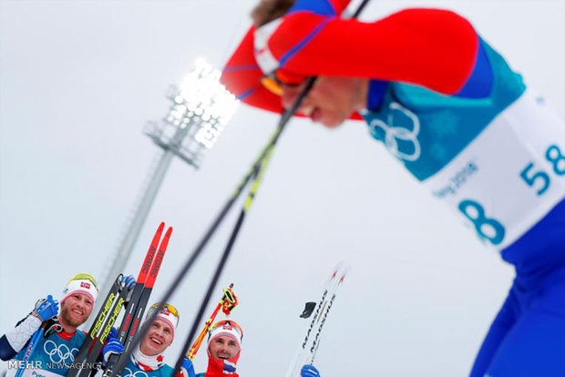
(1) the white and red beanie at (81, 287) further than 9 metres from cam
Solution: nope
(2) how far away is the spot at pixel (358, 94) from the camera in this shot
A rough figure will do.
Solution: roughly 2.0 metres
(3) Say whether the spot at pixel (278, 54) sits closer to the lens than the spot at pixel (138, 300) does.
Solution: yep
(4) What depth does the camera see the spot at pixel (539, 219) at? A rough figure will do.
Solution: roughly 2.0 metres
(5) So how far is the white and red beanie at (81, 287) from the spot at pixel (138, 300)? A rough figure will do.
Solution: roughly 0.5 metres
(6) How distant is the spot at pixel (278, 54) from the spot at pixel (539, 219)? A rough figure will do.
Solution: roughly 0.8 metres
